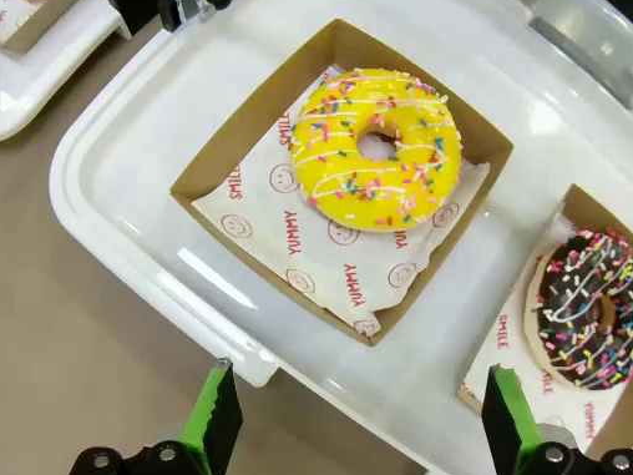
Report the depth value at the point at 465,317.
245 millimeters.

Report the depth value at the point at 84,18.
265 millimeters.

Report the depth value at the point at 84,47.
245 millimeters.

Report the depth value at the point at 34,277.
242 millimeters.

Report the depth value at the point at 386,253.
249 millimeters.

